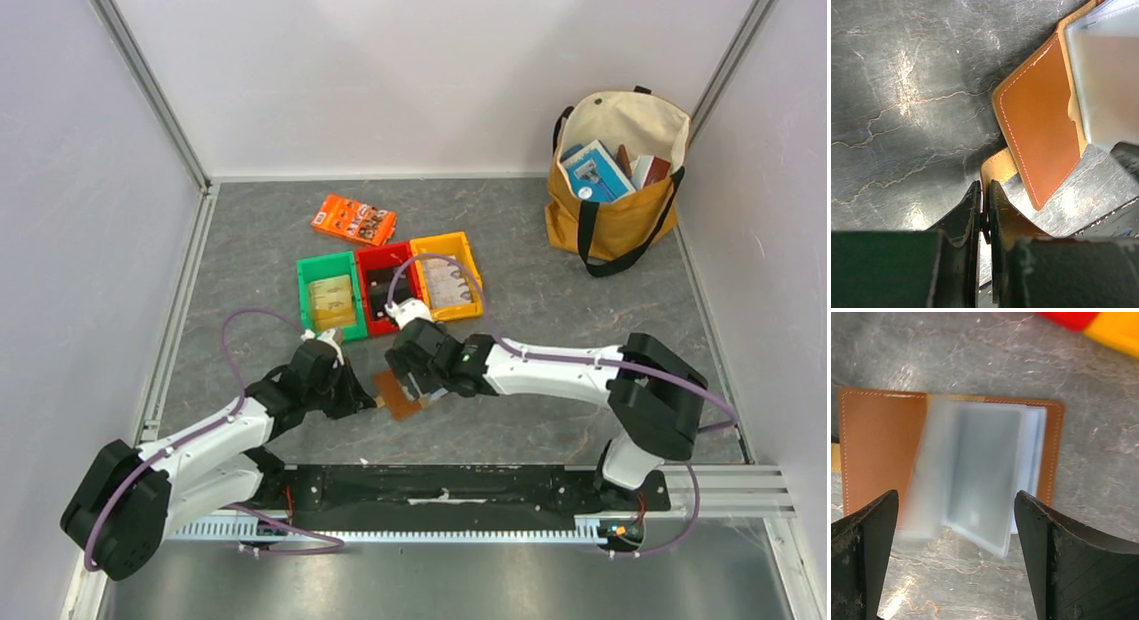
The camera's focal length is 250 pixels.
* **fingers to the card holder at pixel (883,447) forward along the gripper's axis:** 4.4 centimetres
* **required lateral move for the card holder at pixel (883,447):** left
